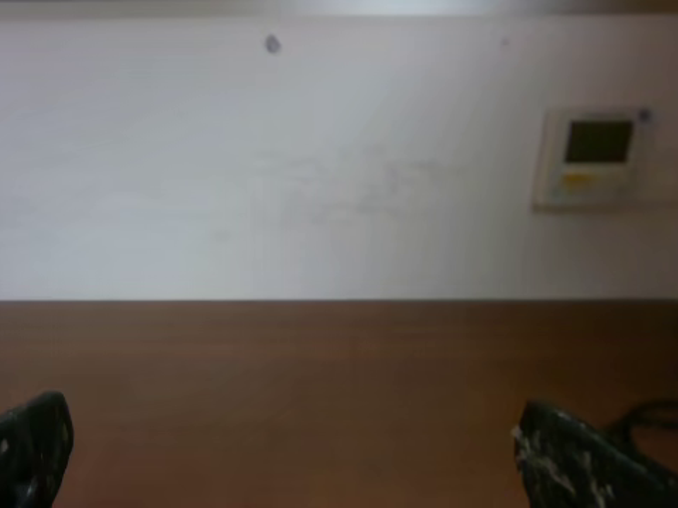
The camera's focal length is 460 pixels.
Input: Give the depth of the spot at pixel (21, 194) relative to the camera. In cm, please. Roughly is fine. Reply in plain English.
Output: The depth of the spot at pixel (21, 194) is 58 cm.
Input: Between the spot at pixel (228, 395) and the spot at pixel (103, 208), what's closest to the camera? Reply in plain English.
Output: Of the two, the spot at pixel (228, 395) and the spot at pixel (103, 208), the one nearest the camera is the spot at pixel (228, 395).
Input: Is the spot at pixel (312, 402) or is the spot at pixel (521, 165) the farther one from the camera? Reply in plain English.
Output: Between the spot at pixel (312, 402) and the spot at pixel (521, 165), the greater distance from the camera belongs to the spot at pixel (521, 165).
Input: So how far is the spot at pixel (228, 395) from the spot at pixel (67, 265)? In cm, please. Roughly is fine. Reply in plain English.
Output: The vector from the spot at pixel (228, 395) to the spot at pixel (67, 265) has a length of 35 cm.
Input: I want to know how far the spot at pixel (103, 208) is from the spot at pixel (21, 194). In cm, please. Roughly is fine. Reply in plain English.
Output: As the crow flies, the spot at pixel (103, 208) to the spot at pixel (21, 194) is 11 cm.
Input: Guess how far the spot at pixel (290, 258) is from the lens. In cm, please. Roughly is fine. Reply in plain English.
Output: The spot at pixel (290, 258) is at a depth of 64 cm.
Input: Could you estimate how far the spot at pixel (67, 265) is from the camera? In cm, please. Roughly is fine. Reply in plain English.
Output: From where the picture was taken, the spot at pixel (67, 265) is about 62 cm away.
